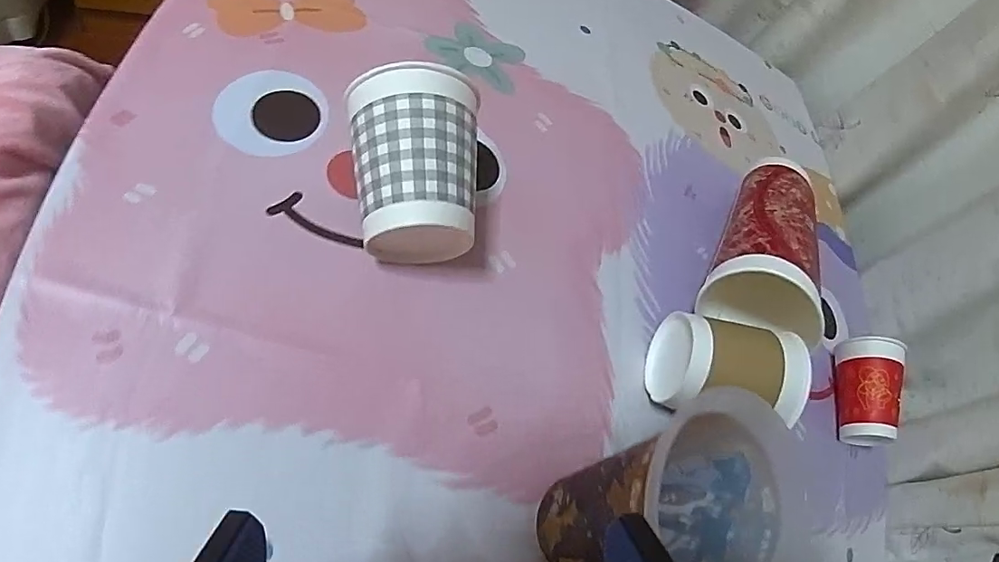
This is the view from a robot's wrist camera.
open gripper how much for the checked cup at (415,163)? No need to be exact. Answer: Approximately 7 cm.
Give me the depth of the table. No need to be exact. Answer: Its depth is about 26 cm.
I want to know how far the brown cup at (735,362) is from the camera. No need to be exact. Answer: That's 31 cm.
